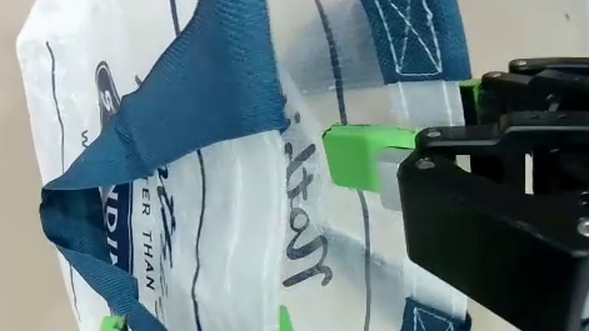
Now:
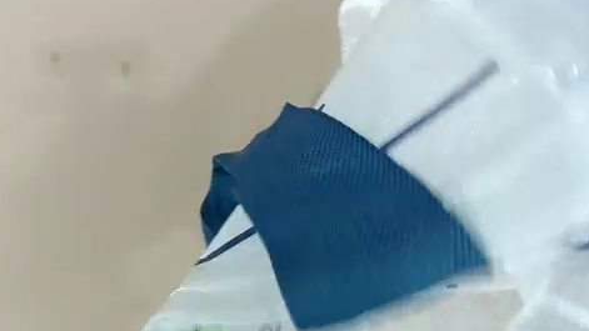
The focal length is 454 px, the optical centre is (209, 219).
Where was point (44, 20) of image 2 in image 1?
out of view
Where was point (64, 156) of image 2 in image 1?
out of view
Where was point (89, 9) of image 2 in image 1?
out of view
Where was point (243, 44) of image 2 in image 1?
[1, 91]
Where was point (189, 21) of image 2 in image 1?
out of view
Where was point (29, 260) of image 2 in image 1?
out of view
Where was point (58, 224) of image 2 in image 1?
out of view
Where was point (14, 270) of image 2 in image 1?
out of view
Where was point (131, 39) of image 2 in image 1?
out of view
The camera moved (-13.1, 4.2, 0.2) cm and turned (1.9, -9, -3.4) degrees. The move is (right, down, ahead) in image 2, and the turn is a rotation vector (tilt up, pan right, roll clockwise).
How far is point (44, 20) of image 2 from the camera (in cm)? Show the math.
Same point in image 1: out of view, so can't triangulate
Depth by eye: about 32.6 cm
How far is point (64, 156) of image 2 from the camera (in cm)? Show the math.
Same point in image 1: out of view, so can't triangulate
Depth by eye: about 35.6 cm
